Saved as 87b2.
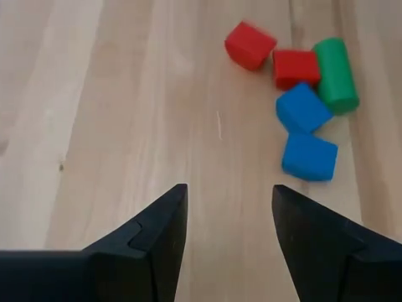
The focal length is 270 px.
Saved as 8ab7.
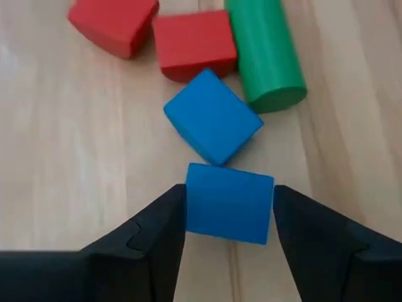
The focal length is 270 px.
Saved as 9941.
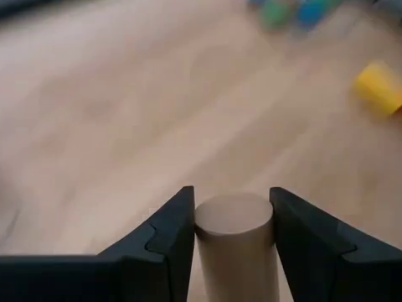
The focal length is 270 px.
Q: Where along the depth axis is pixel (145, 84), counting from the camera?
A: 31.2 centimeters
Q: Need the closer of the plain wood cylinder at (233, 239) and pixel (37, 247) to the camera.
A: the plain wood cylinder at (233, 239)
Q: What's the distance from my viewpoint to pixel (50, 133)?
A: 26.8 centimeters
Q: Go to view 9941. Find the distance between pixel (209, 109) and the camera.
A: 30.3 centimeters
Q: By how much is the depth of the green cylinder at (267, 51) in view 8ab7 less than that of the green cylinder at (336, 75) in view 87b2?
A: 9.9 centimeters
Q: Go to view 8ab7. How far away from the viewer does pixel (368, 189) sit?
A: 13.7 centimeters
